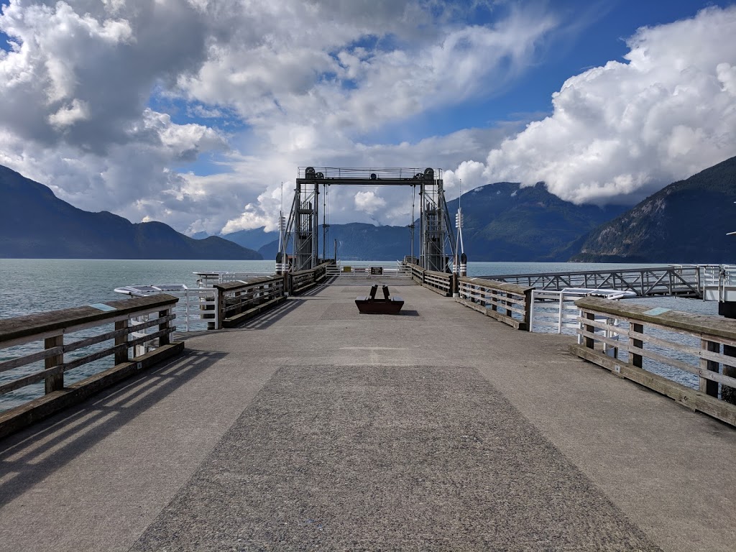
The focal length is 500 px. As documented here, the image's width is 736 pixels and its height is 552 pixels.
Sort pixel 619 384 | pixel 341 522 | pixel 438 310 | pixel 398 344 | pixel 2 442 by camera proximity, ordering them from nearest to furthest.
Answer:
pixel 341 522 → pixel 2 442 → pixel 619 384 → pixel 398 344 → pixel 438 310

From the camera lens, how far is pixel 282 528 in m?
3.45

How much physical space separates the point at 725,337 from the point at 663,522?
323 cm

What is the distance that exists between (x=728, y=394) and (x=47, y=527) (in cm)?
1138

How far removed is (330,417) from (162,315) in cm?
554

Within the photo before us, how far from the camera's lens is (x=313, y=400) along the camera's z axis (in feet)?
21.7

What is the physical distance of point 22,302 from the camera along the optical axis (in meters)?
49.2

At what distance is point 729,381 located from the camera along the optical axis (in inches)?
233

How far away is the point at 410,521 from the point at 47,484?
3.03 m

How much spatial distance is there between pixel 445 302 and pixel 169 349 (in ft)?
48.8

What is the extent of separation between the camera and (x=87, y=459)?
186 inches

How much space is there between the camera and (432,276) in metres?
33.1

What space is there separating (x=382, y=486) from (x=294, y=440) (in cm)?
135

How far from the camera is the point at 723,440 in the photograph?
5.30 meters

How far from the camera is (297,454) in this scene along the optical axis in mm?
4770

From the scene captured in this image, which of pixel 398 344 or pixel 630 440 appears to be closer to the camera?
pixel 630 440

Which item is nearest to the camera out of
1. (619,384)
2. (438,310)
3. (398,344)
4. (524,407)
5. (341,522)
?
(341,522)

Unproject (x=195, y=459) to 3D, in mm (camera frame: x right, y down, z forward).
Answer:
(-1599, 1706, 4688)

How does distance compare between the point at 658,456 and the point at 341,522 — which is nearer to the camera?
the point at 341,522

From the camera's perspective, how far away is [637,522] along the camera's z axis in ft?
11.7

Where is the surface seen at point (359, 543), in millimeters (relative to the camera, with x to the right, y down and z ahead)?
(-54, 1733, 3268)

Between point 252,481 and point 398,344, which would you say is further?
point 398,344

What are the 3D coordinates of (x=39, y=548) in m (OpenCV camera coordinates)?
(-2.13, 1.77, 3.27)
